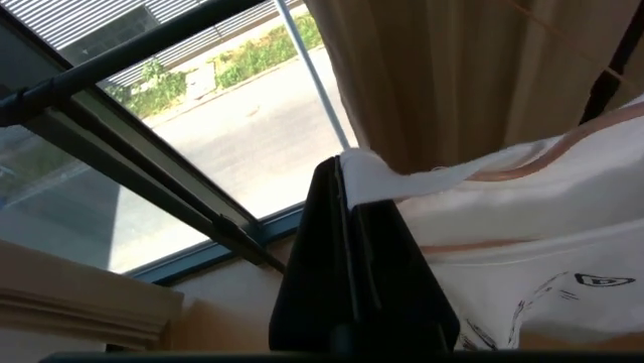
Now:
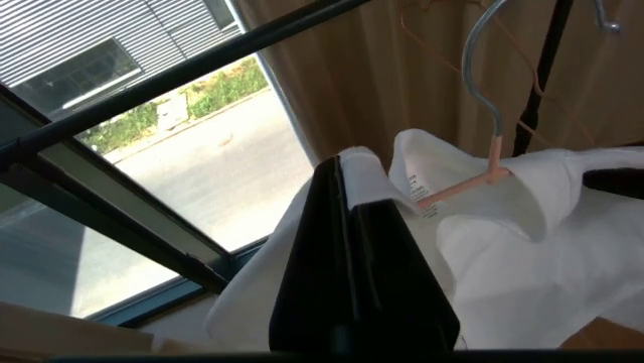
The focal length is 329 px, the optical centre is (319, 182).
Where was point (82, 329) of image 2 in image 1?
[120, 284]
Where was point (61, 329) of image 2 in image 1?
[102, 286]
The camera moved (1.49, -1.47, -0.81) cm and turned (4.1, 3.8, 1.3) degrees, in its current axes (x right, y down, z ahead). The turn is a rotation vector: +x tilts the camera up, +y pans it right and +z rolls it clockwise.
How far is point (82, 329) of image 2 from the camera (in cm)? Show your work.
In image 1: (120, 284)
Lens distortion: small
With the camera's turn undone = (120, 284) rotated by (-4.1, -3.8, -1.3) degrees = (86, 321)
Shift in y = 321 - 329 = -8 px, too small to triangulate
Estimated depth ≈ 68.2 cm
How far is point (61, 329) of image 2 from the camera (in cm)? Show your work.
In image 1: (102, 286)
Lens distortion: small
With the camera's turn undone = (102, 286) rotated by (-4.1, -3.8, -1.3) degrees = (66, 324)
Shift in x = 66 - 61 = 5 px, too small to triangulate
Estimated depth ≈ 64.8 cm
